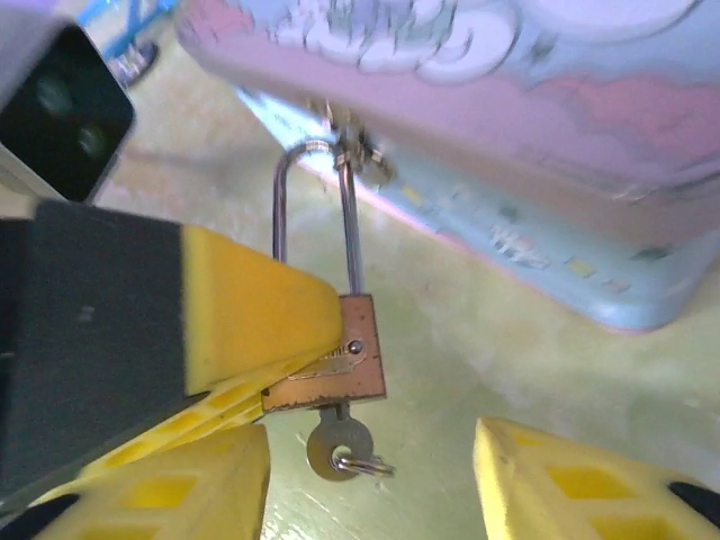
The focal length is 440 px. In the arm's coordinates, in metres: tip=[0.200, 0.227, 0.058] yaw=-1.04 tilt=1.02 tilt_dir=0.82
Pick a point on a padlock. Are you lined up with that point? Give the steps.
Padlock: at (345, 376)
Where the gripper would land, going straight down: (439, 462)
Offset right in the image ≈ -0.006 m
Offset up in the image ≈ 0.015 m
Image right, in the arm's axes = (cos(yaw), sin(yaw)) = (cos(-1.04), sin(-1.04)) = (0.506, -0.862)
Image up, in the arm's axes = (-sin(yaw), cos(yaw)) = (0.862, 0.506)
Move = offset right × image right + offset up × image up = -0.006 × (0.506, -0.862) + 0.015 × (0.862, 0.506) = (0.010, 0.013) m
New position = tip + move = (0.200, 0.227) + (0.010, 0.013) = (0.210, 0.240) m
Length of the move = √(0.010² + 0.013²) = 0.016 m
Lined up (within 0.02 m)? 0.016 < 0.02, so yes
